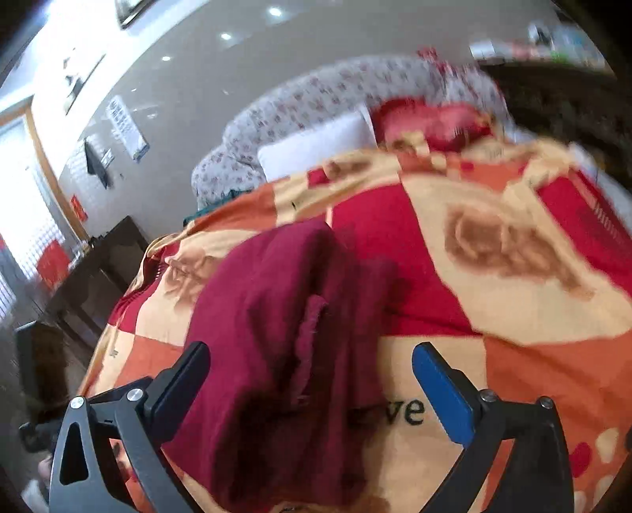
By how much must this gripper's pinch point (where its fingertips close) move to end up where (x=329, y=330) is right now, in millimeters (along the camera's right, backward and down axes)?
(10, -25, 1)

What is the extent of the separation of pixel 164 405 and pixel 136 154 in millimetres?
1725

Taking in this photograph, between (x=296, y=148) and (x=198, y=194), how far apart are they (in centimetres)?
49.2

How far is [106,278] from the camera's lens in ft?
5.75

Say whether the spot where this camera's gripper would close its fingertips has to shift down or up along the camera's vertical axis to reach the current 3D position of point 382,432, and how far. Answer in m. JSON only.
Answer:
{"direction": "down", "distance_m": 0.069}

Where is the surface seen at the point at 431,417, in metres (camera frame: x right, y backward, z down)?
(0.077, -0.121, 0.093)

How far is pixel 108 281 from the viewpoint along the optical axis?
1764 mm

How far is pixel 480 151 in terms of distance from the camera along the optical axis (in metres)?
0.45

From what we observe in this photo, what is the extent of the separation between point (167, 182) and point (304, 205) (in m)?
1.28

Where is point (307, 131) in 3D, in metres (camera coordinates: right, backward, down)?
(-0.013, -0.707, -0.463)

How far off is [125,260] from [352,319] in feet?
7.18

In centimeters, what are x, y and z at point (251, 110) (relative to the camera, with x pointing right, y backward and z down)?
(-23.4, -76.4, -62.3)

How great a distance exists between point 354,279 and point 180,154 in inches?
54.87

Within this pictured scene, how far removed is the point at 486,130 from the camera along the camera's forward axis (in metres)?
0.45

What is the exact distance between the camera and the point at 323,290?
0.17m

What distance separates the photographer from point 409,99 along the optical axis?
60.5cm

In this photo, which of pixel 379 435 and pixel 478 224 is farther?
pixel 478 224

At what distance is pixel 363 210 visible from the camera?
32.9 cm

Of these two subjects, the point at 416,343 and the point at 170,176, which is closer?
the point at 416,343

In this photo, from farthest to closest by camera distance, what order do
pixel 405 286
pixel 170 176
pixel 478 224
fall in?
pixel 170 176 > pixel 478 224 > pixel 405 286

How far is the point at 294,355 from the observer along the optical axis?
0.462 ft

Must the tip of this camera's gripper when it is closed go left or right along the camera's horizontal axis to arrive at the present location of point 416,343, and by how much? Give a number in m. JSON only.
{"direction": "right", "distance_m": 0.073}

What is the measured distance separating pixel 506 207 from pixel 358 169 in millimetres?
265

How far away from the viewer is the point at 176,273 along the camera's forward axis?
1.423ft

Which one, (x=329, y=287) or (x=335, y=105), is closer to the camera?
(x=329, y=287)

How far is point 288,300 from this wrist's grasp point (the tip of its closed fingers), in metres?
0.04

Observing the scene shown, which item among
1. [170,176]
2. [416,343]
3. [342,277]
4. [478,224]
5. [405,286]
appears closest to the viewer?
[416,343]
